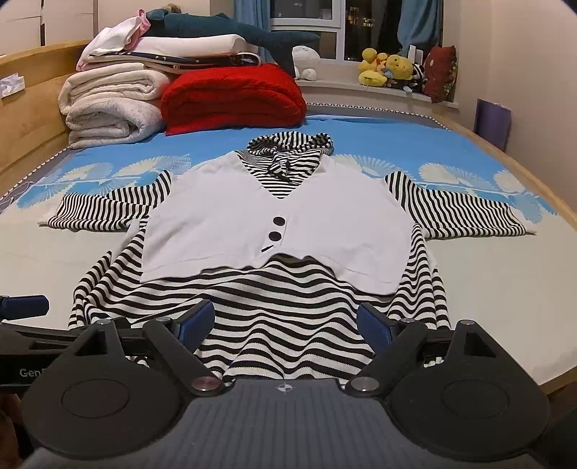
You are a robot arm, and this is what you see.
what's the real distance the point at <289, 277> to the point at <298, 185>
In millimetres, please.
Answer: 294 mm
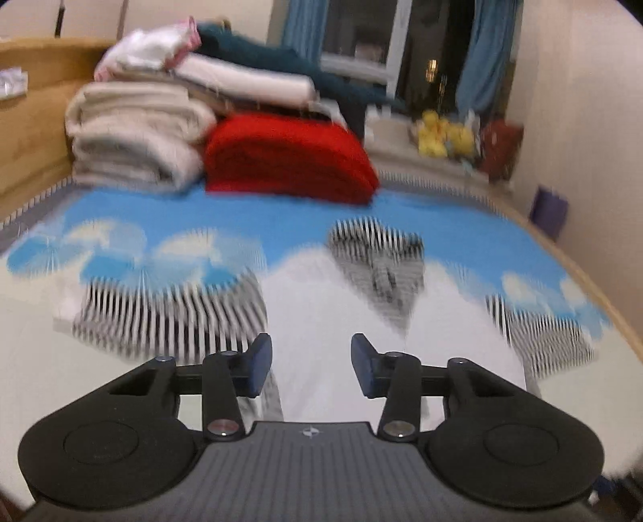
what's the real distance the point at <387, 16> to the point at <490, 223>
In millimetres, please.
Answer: 1779 mm
